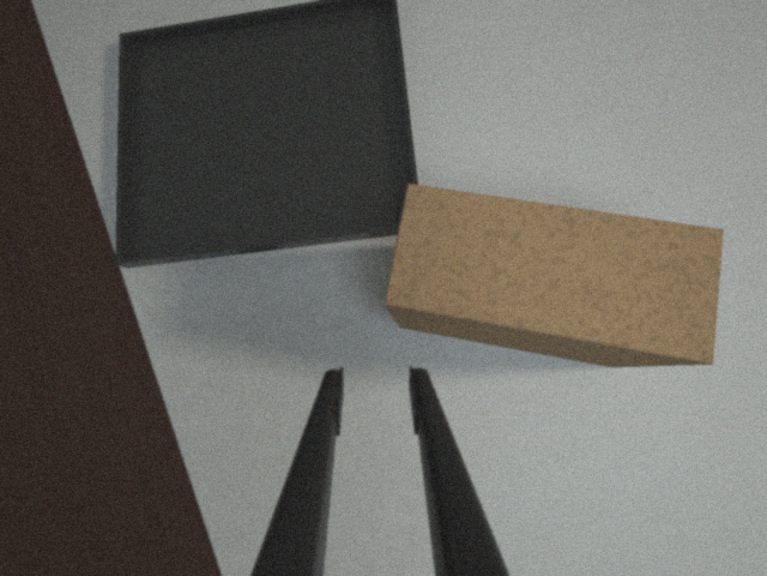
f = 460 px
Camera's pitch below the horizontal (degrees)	78
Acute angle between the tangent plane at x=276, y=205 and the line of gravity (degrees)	90
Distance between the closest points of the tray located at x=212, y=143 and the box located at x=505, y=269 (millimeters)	10
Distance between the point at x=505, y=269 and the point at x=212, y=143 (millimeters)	276
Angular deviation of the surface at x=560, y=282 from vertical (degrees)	90
